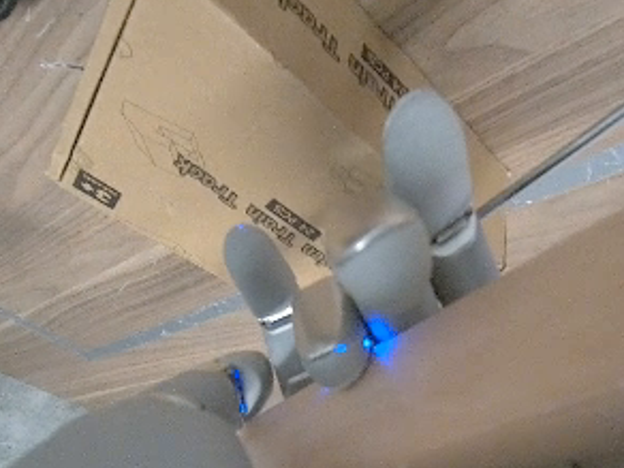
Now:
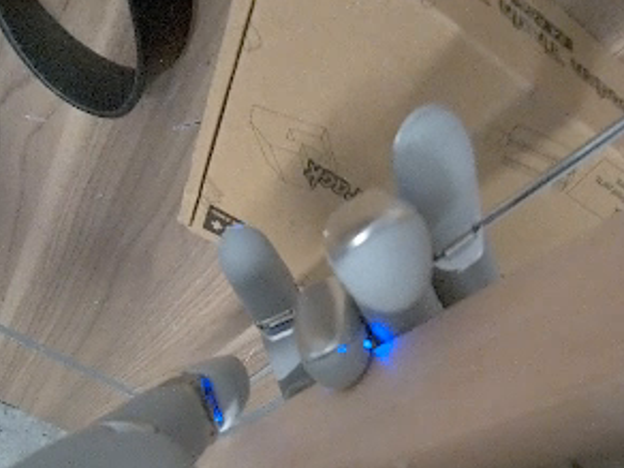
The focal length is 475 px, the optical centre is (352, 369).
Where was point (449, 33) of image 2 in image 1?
[299, 90]
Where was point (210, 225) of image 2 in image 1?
[80, 186]
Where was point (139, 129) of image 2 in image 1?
[3, 54]
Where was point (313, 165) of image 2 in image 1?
[182, 159]
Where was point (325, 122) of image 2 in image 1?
[194, 129]
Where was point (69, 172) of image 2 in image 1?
out of view
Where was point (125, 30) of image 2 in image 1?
out of view
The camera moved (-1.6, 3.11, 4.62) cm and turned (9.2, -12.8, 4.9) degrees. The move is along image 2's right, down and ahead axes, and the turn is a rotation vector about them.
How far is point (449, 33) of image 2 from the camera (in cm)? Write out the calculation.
Same point in image 1: (299, 90)
Lens distortion: small, but non-square pixels can throw off triangulation
Estimated depth ≈ 15.3 cm
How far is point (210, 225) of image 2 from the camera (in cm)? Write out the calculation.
Same point in image 1: (80, 186)
Lens distortion: small, but non-square pixels can throw off triangulation
Estimated depth ≈ 23.8 cm
